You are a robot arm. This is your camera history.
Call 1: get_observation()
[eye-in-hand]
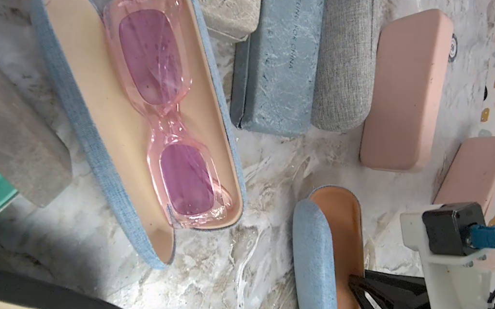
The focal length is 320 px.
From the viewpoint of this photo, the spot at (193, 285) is 260 mm away.
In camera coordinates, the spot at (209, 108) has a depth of 202 mm.
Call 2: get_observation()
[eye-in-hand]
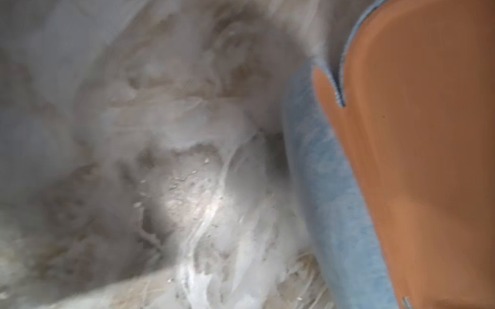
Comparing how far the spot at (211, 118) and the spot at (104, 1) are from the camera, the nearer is the spot at (104, 1).
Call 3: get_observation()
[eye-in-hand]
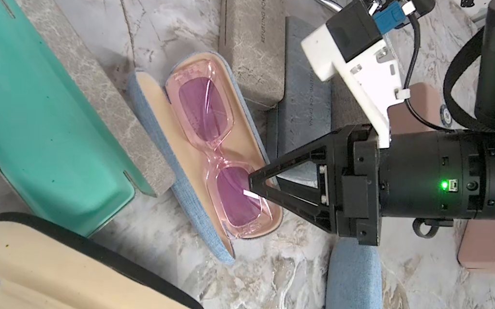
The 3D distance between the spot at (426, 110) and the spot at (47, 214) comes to 441 mm.
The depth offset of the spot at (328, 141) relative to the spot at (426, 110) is -212 mm.
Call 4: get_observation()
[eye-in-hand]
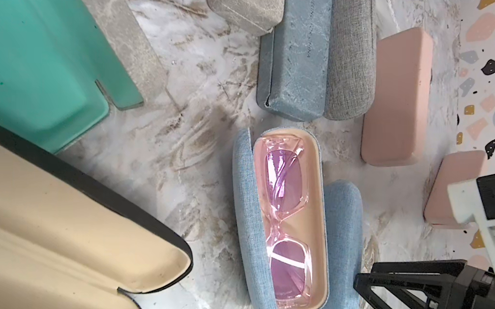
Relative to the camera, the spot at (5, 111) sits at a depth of 171 mm.
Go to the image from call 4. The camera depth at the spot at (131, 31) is 142 mm.
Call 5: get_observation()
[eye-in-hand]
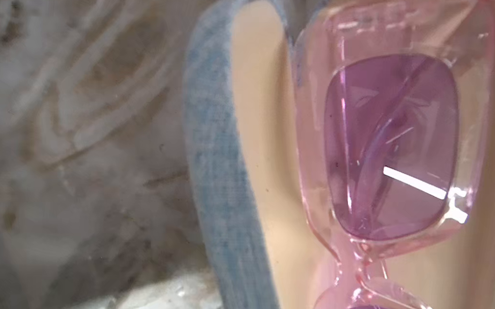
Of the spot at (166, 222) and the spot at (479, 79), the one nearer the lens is the spot at (479, 79).
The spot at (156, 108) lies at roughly 96 mm from the camera.
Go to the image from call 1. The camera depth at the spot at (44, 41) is 157 mm.
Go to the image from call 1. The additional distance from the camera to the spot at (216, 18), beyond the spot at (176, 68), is 33 mm.
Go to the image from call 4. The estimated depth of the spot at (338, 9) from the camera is 353 mm.
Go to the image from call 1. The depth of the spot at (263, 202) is 305 mm.
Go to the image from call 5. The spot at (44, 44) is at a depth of 80 mm.
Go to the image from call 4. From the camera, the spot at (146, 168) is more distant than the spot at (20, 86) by 53 mm.
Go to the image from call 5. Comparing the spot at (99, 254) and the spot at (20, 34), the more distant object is the spot at (99, 254).
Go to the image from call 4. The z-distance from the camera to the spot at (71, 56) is 187 mm.
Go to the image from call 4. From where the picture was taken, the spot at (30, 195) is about 172 mm away.
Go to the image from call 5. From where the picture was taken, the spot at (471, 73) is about 80 mm away.
